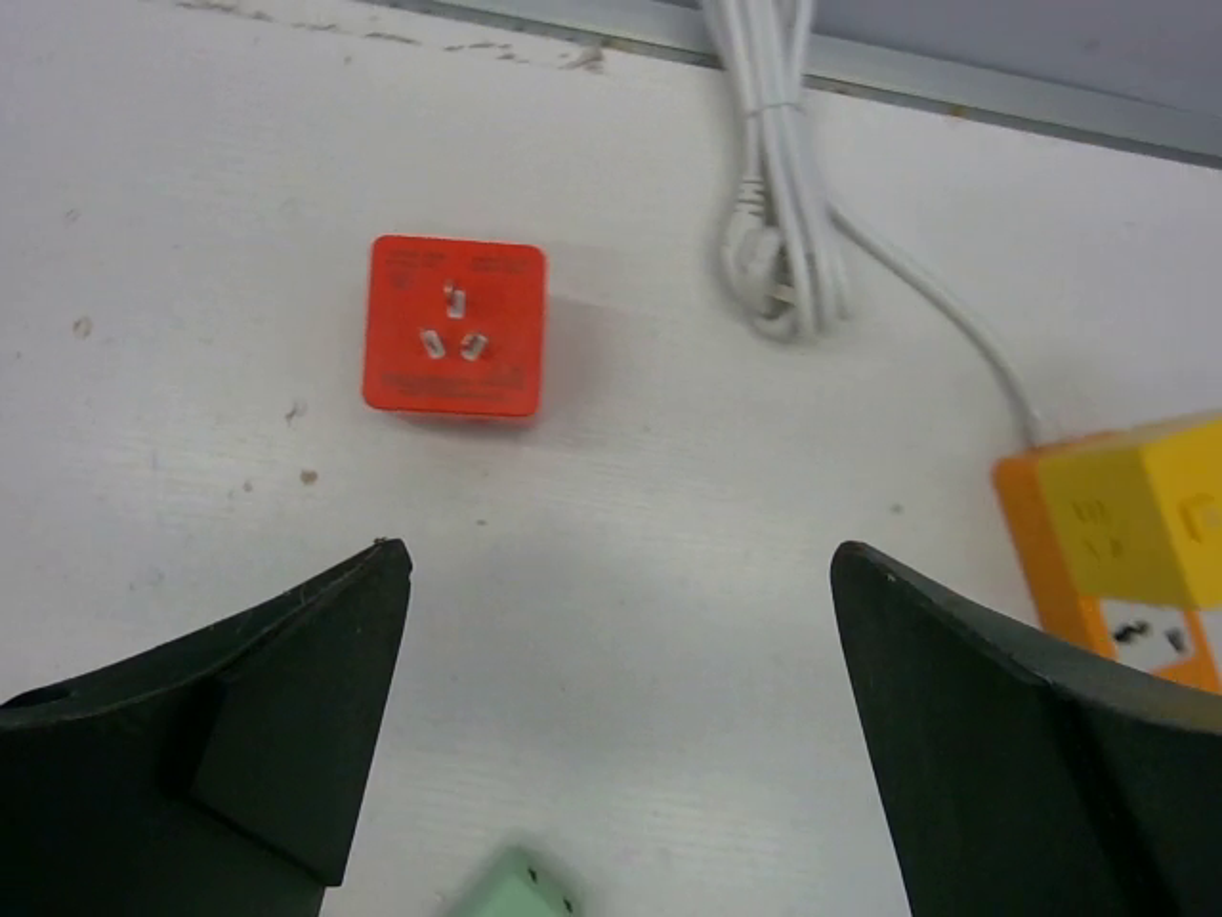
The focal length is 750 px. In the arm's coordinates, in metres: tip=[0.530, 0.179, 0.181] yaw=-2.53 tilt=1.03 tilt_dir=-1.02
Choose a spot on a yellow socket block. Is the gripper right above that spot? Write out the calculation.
Yellow socket block: at (1127, 554)
Where the gripper would land: (582, 574)
Offset right in the picture: about 0.194 m
Offset up in the picture: about 0.006 m
Picture right, in the arm's axes = (cos(yaw), sin(yaw)) = (cos(-2.53), sin(-2.53)) = (-0.819, -0.574)
Picture up, in the arm's axes = (-sin(yaw), cos(yaw)) = (0.574, -0.819)
Move = offset right * picture right + offset up * picture up = 0.194 * (-0.819, -0.574) + 0.006 * (0.574, -0.819) = (-0.155, -0.116) m
Target = tip + move = (0.530, 0.179) + (-0.155, -0.116) = (0.375, 0.063) m
Length of the move = sqrt((-0.155)^2 + (-0.116)^2) = 0.194 m
Lined up (within 0.02 m)? 0.194 >= 0.02, so no
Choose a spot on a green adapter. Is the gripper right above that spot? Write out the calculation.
Green adapter: at (516, 889)
Where the gripper would land: (582, 574)
Offset right in the picture: about -0.024 m
Offset up in the picture: about -0.115 m
Picture right, in the arm's axes = (cos(yaw), sin(yaw)) = (cos(-2.53), sin(-2.53)) = (-0.819, -0.574)
Picture up, in the arm's axes = (-sin(yaw), cos(yaw)) = (0.574, -0.819)
Move = offset right * picture right + offset up * picture up = -0.024 * (-0.819, -0.574) + (-0.115) * (0.574, -0.819) = (-0.046, 0.108) m
Target = tip + move = (0.530, 0.179) + (-0.046, 0.108) = (0.484, 0.287) m
Length of the move = sqrt((-0.046)^2 + 0.108^2) = 0.117 m
Lined up (within 0.02 m)? 0.117 >= 0.02, so no
